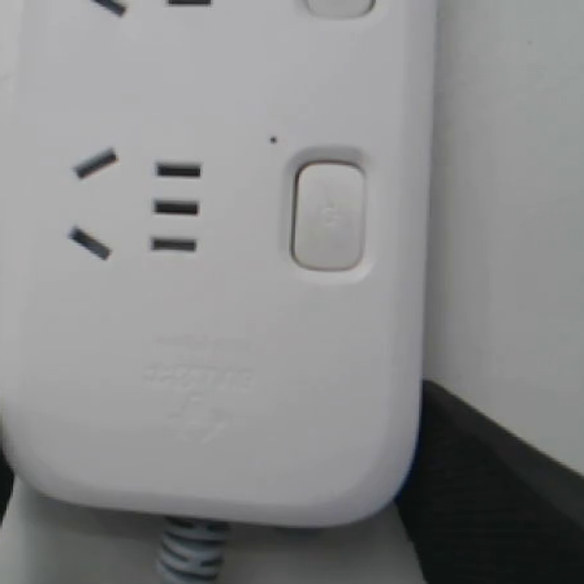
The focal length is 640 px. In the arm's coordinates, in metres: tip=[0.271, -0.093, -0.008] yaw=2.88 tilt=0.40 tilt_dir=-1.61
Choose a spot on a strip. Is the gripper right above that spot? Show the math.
Strip: at (204, 325)
Going straight down, the gripper lands at: (210, 453)
Error right in the image ≈ 0.001 m
Error up in the image ≈ 0.025 m
Image right, in the arm's axes = (cos(yaw), sin(yaw)) = (cos(2.88), sin(2.88)) = (-0.966, 0.259)
Image up, in the arm's axes = (-sin(yaw), cos(yaw)) = (-0.259, -0.966)
Move = error right × image right + error up × image up = 0.001 × (-0.966, 0.259) + 0.025 × (-0.259, -0.966) = (-0.007, -0.024) m
New position = tip + move = (0.271, -0.093) + (-0.007, -0.024) = (0.264, -0.117) m
Distance to move = √((-0.007)² + (-0.024)²) = 0.025 m
Lined up (within 0.02 m)? 0.025 ≥ 0.02, so no
